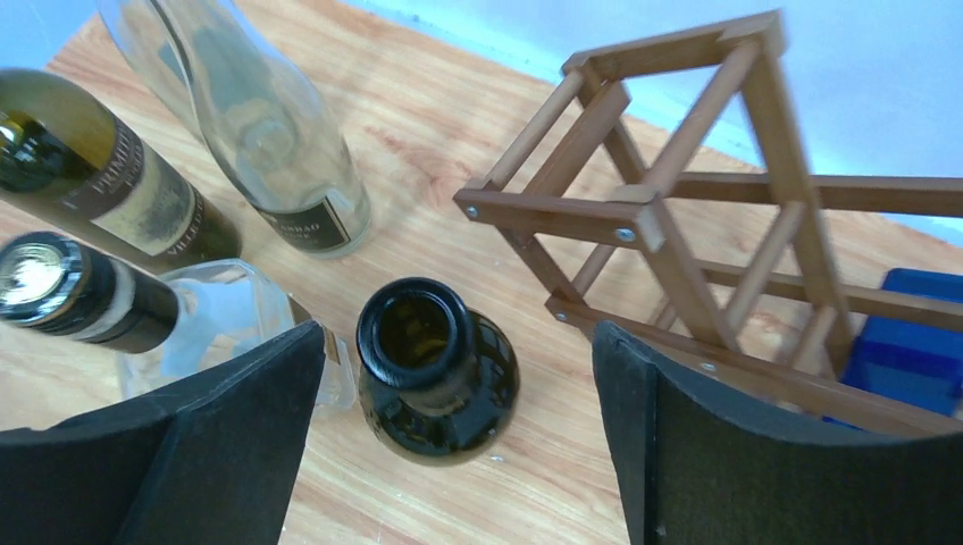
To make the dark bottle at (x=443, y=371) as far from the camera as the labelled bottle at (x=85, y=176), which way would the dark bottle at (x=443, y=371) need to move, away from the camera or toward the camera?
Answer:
away from the camera
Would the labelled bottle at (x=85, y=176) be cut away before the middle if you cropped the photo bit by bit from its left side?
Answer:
yes
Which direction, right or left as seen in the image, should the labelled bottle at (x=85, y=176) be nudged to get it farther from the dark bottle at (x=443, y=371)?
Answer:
left
